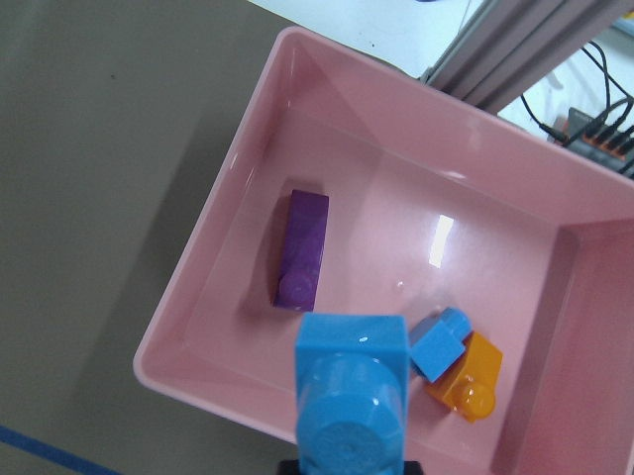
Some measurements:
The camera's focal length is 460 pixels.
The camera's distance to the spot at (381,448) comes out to 124 mm.
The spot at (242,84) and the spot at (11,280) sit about 245 mm from each other.
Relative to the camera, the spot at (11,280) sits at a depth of 356 mm.
